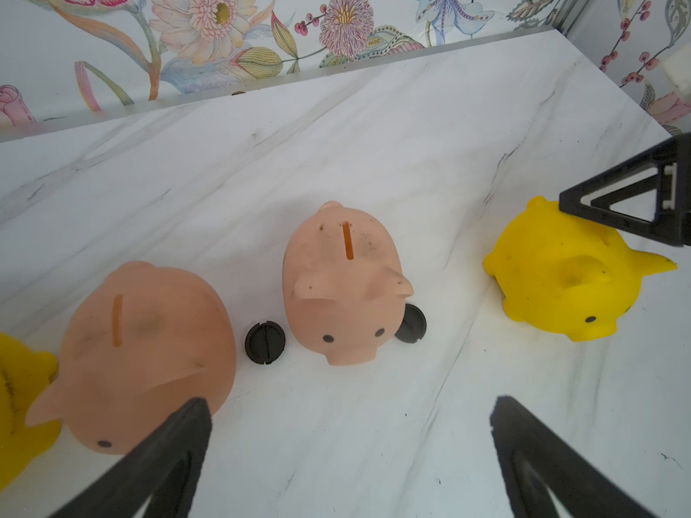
Question for the scene: gripper goes 8.9 inches ahead in its facing direction — is the yellow piggy bank at (568, 271) still beyond it? Yes or no?
=> no
What's the horizontal offset of the yellow piggy bank at (568, 271) from the tool tip in this view, in inches? Number only. Positive means right.
=> 6.6
Looking at the image, is the peach-pink piggy bank at (146, 350) situated on the gripper's left or right?
=> left
Question for the scene: gripper goes 1.2 inches ahead in its facing direction — is the peach-pink piggy bank at (146, 350) still beyond it? Yes or no?
=> yes
